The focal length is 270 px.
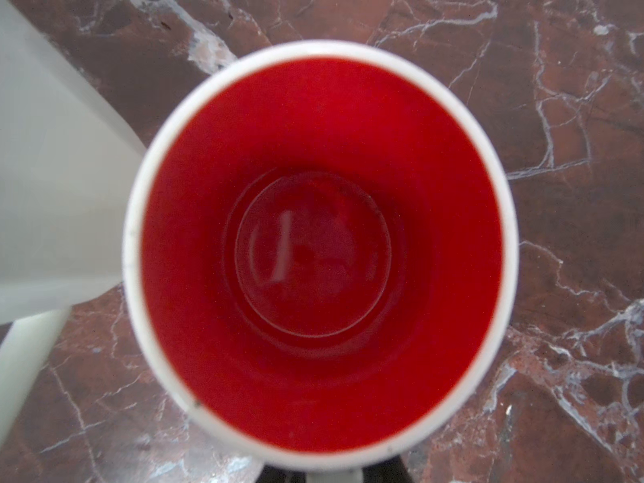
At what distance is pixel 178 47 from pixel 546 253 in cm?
24.6

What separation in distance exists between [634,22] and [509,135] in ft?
0.447

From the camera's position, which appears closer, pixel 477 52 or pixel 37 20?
pixel 37 20

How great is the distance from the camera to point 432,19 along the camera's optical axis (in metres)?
0.172

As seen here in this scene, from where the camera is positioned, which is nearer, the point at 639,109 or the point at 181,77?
the point at 181,77

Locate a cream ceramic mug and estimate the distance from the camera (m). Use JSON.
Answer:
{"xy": [29, 167], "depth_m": 0.054}

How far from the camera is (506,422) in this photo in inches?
6.11

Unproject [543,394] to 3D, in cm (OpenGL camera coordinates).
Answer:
(13.4, -8.7, -16.0)

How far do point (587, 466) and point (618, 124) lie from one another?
0.209 metres

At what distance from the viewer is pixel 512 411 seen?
156 millimetres

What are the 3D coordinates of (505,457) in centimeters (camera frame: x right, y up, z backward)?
(10.7, -11.7, -15.3)

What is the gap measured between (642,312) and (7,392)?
0.319 m

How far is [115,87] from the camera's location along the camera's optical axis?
146 millimetres

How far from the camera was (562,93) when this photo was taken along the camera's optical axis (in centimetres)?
17.9

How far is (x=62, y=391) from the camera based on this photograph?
132 mm

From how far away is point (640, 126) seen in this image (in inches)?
7.27

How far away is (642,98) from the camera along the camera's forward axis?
18.7 centimetres
